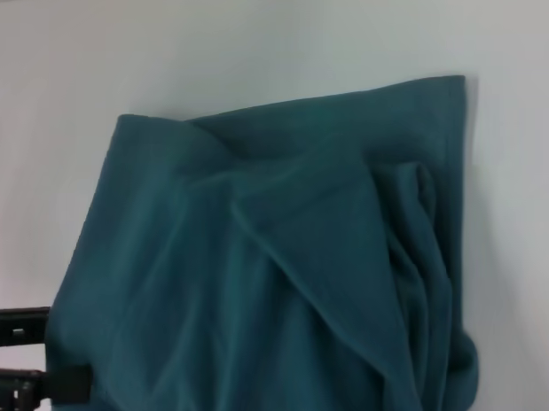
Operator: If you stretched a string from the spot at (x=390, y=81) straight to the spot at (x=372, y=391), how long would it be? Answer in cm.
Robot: 18.4
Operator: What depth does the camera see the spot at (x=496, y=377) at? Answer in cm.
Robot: 25.7
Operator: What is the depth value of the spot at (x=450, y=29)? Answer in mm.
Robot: 320
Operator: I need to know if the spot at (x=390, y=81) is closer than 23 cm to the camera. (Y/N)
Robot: N
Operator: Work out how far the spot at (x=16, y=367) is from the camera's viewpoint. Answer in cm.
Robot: 40.2
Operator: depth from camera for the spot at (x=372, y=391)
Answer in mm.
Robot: 246
